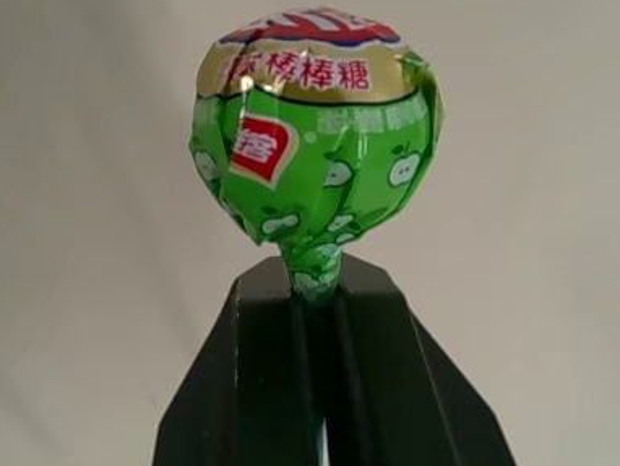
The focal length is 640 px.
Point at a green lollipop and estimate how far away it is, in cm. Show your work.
Location: (315, 142)
Endpoints: (223, 36), (399, 212)
Apparent span = √((399 - 223)² + (212 - 36)²) = 249 px
True span ≈ 2.9 cm
Depth = focal length · true span / apparent span = 640 · 2.9 / 249 = 7.5 cm
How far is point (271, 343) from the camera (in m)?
0.072
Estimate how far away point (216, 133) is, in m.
0.072
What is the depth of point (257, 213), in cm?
7.3
